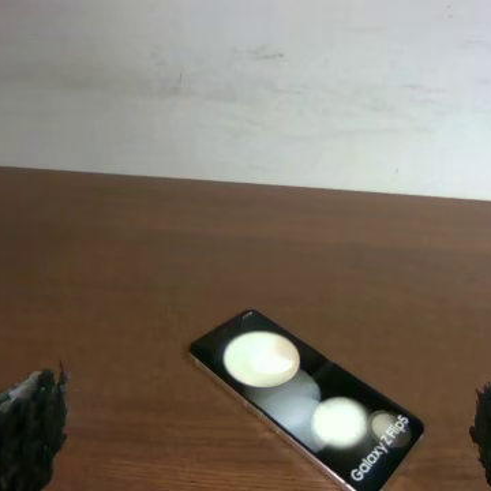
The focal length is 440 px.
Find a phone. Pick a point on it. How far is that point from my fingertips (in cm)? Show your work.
Where the fingertips would meet: pixel (274, 402), depth ≈ 9.5 cm
Phone: pixel (349, 428), depth ≈ 28.4 cm
Forward = object depth - fingertip depth = 28.4 - 9.5 = 18.9 cm
Right of the fingertips ≈ 4.6 cm
Down from the fingertips ≈ 8.4 cm
Straight-line distance = sqrt(forward^2 + right^2 + down^2) = sqrt(18.9^2 + 4.6^2 + 8.4^2) = 21.2 cm
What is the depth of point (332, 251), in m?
0.482
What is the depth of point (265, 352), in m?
0.338
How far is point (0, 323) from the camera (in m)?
0.356
